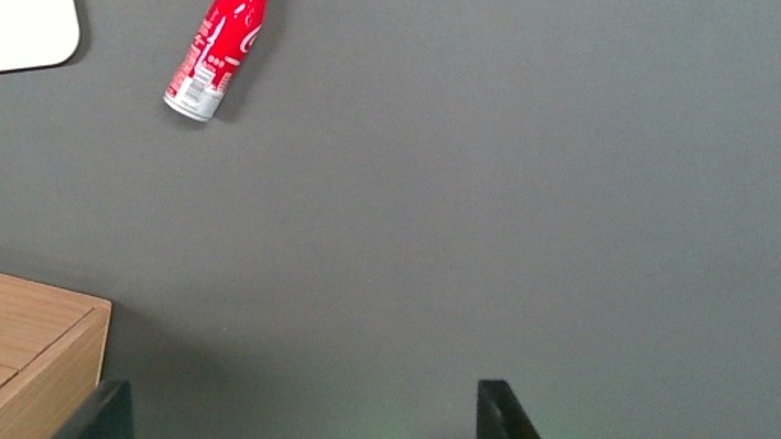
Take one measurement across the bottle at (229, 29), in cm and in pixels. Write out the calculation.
Physical span ≈ 5.1 cm
Endpoints: (206, 17), (253, 42)
Span in pixels = sqrt((253 - 206)^2 + (42 - 17)^2) = 53 px
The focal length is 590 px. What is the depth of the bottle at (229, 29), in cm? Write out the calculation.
Distance from the camera = focal length * physical span / span in pixels = 590 * 5.1 / 53 = 56.8 cm
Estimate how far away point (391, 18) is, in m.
0.612
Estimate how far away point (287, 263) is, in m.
0.665
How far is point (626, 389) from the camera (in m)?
0.691
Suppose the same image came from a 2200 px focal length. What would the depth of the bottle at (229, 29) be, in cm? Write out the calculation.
Distance from the camera = focal length * physical span / span in pixels = 2200 * 5.1 / 53 = 211.7 cm
